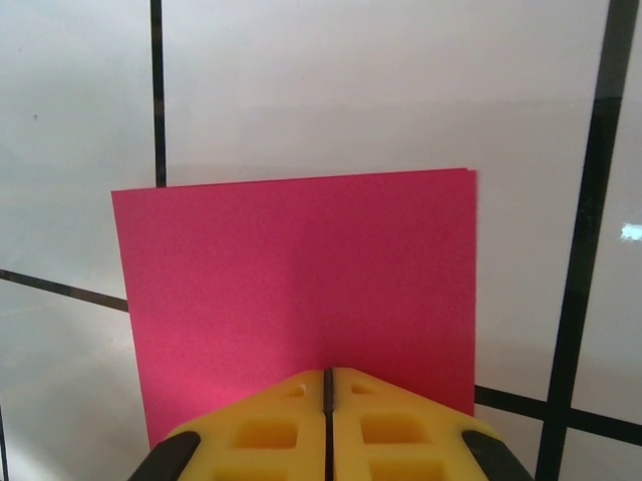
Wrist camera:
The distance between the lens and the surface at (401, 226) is 0.080 m.
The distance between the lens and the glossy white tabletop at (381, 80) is 0.079 m.
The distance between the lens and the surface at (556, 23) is 0.065 m.
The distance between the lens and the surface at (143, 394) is 0.124 m.
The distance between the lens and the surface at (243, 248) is 0.097 m.
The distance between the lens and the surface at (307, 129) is 0.087 m.
